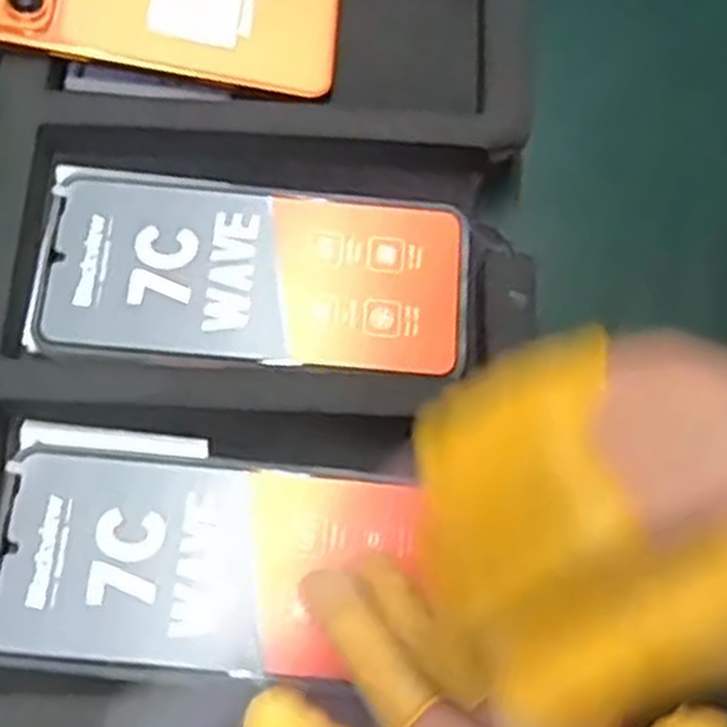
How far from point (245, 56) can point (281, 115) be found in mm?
37

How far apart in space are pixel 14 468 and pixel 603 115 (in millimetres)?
279

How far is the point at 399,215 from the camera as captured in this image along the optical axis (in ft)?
1.200

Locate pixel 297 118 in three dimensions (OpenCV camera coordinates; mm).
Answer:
(-28, -99, 370)

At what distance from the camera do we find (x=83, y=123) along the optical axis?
1.195 ft

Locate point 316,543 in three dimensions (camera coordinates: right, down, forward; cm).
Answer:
(-1.7, 6.5, 31.8)

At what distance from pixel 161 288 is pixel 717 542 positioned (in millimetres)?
229

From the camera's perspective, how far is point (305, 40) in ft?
1.288

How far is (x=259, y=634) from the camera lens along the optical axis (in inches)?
12.05

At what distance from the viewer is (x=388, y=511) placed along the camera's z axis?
32.3 centimetres

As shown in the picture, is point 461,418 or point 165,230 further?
point 165,230

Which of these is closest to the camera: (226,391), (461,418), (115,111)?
(461,418)

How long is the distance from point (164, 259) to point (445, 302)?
112 millimetres

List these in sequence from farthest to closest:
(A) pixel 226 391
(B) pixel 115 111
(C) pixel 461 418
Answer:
(B) pixel 115 111 → (A) pixel 226 391 → (C) pixel 461 418

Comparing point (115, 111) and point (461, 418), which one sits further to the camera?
point (115, 111)

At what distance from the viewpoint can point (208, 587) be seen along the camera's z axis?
0.311m

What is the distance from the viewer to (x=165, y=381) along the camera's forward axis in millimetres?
333

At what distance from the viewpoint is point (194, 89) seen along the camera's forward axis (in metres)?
0.378

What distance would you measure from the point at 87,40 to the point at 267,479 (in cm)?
19.3

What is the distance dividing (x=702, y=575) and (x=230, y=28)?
0.299 metres

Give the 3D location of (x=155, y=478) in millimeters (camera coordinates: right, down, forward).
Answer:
(-76, 42, 323)

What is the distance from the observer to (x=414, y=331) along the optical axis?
0.348 m
